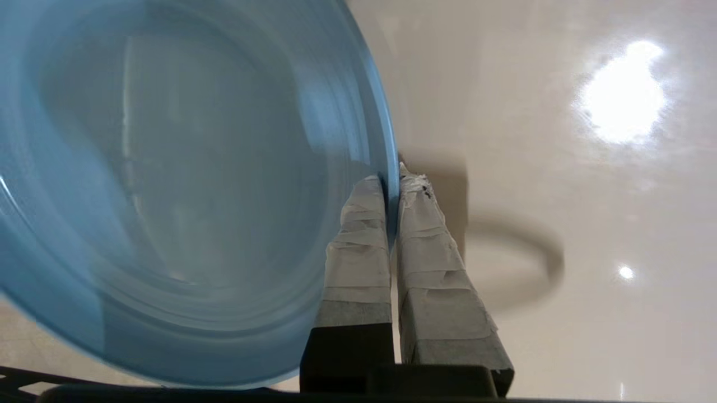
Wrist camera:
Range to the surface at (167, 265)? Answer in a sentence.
The surface at (167, 265) sits about 21.5 centimeters away.
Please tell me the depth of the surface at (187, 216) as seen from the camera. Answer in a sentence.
It's 21.1 centimeters away.
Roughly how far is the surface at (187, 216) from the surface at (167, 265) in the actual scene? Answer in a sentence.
That's roughly 3.3 centimeters.
